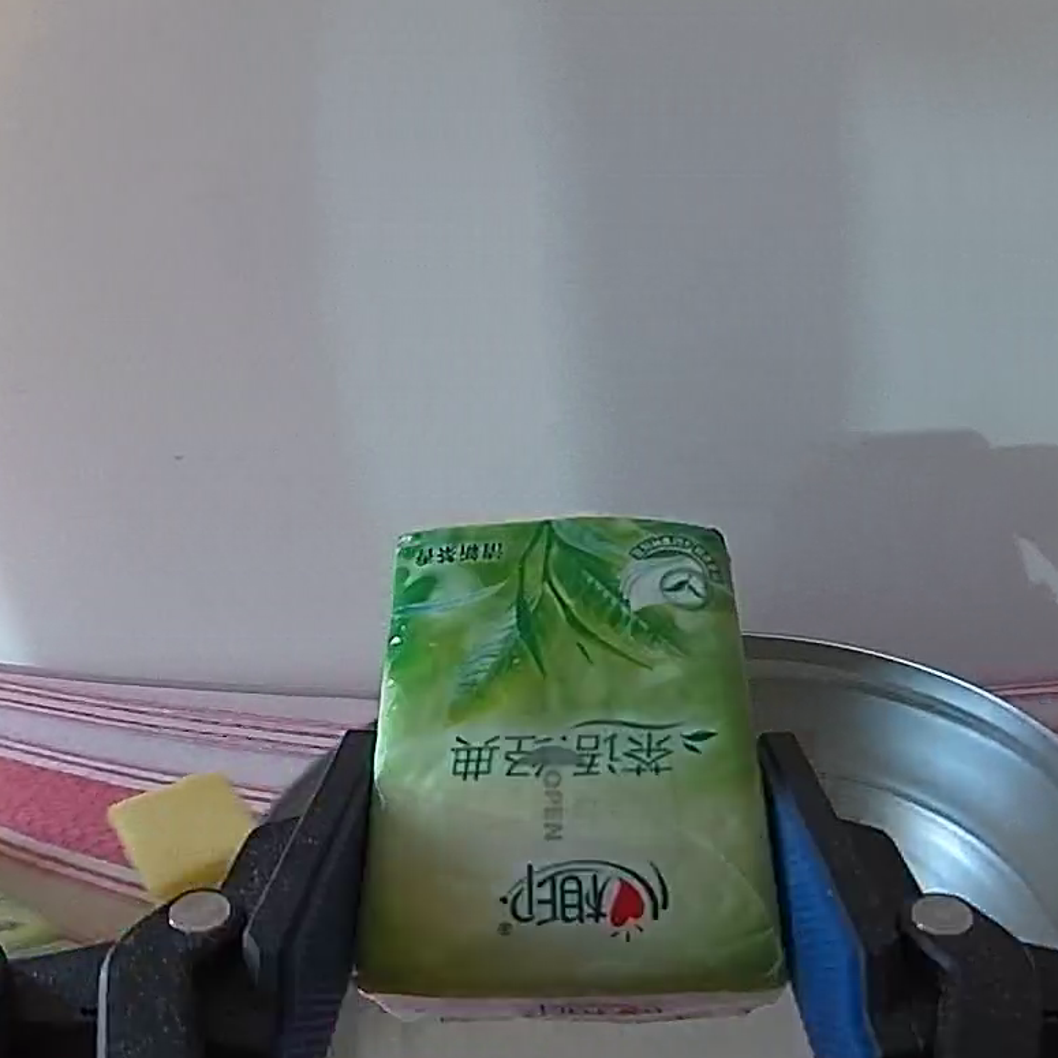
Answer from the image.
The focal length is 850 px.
Prompt: Wider than 11 centimeters? I mean the green tissue pack. Format: JSON
Response: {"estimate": false}

Prompt: For my depth test, please say which of the green tissue pack and the tin is the farther object. Format: JSON
Response: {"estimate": "tin"}

